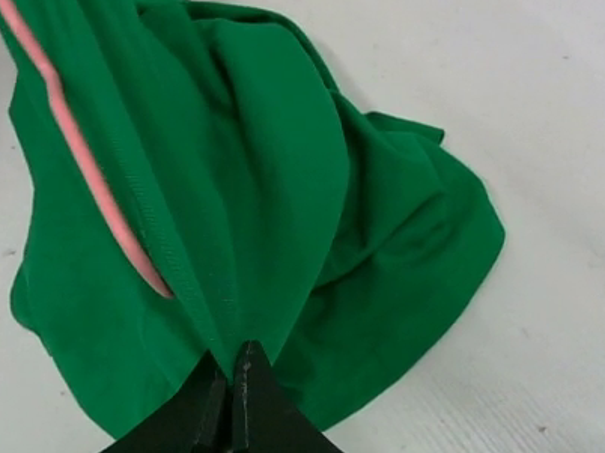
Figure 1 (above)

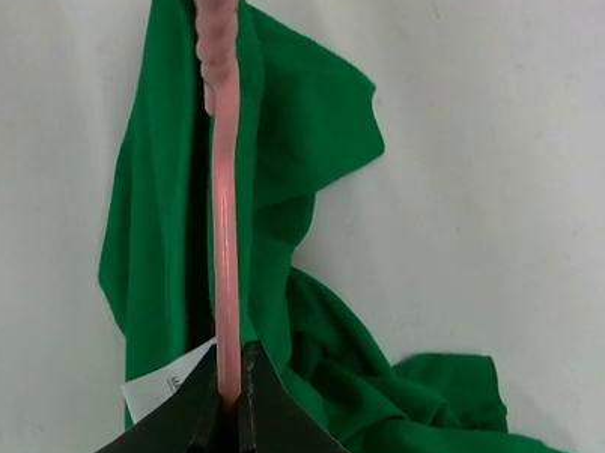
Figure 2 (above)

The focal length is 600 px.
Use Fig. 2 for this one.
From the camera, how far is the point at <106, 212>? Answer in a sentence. Measured from the camera, the point at <106, 212> is 13.7 inches away.
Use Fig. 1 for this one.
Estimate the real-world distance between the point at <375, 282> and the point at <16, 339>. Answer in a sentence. The point at <375, 282> and the point at <16, 339> are 8.4 inches apart.
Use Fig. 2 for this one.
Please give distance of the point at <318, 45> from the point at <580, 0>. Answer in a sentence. distance from the point at <318, 45> to the point at <580, 0> is roughly 7.6 inches
